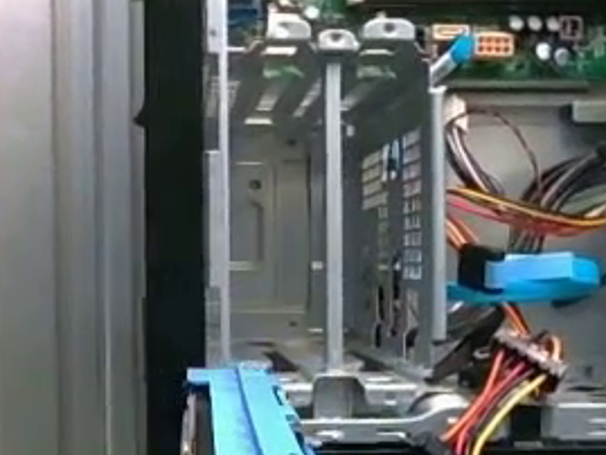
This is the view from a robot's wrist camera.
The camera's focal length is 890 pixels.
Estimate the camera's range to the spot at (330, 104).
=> 12.2 in.
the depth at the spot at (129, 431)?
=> 17.6 in.
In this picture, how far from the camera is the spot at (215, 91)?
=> 11.4 in.
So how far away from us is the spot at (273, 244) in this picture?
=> 18.0 in.
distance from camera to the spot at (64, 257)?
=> 17.6 in.
